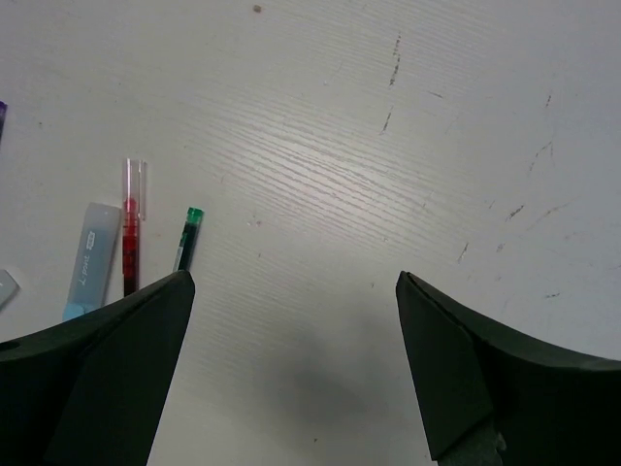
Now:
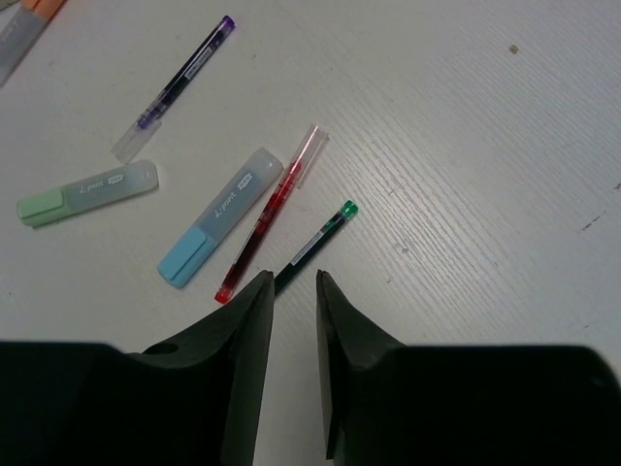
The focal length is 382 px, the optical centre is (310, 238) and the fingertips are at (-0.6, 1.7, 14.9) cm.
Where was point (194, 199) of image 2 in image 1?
[58, 279]
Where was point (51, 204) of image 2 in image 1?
out of view
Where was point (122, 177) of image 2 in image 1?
out of view
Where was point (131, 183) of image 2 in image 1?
out of view
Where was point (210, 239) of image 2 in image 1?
[88, 307]
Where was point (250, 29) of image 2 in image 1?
[23, 100]
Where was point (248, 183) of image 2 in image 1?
[95, 239]
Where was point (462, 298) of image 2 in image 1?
[322, 236]
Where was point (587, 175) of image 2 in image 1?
[365, 84]
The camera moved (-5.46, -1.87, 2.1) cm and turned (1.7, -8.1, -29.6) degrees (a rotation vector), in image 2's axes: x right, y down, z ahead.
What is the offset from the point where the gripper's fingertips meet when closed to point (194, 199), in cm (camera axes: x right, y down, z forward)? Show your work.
Match in image 1: (58, 279)
Lens distortion: small
Corrected for the turn = (58, 279) rotated by (-1.7, 8.1, 29.6) degrees = (136, 179)
Parallax in x = 136 - 194 = -58 px
Pixels from centre = 136 - 310 = -174 px
Depth = (focal length × move right - pixels from centre × move ahead) / parallax = (382 × (-5.46) - (-174) × 2.1) / (-58) = (-2085.72 - (-365.4)) / (-58) = -1720.32 / (-58) = 29.7 cm
Right of the camera = (x - centre x) × depth / focal length = (194 - 310) × 29.7 / 382 = -9.0 cm
Down from the camera = (y - centre y) × depth / focal length = (199 - 238) × 29.7 / 382 = -3.0 cm
Offset = (right, down, depth) - fingertips = (-9.0, -3.0, 29.7) - (-0.6, 1.7, 14.9) = (-8.4, -4.7, 14.8) cm
Would the fingertips close on that exact spot? no
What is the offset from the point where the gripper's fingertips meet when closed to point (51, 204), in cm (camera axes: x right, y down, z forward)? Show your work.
Match in image 1: out of view, so can't triangulate
Depth by eye ≈ 29.3 cm
Right of the camera ≈ -20.2 cm
Down from the camera ≈ -2.7 cm
Offset = (right, down, depth) - fingertips = (-20.2, -2.7, 29.3) - (-0.6, 1.7, 14.9) = (-19.6, -4.4, 14.4) cm
Would the fingertips close on that exact spot? no
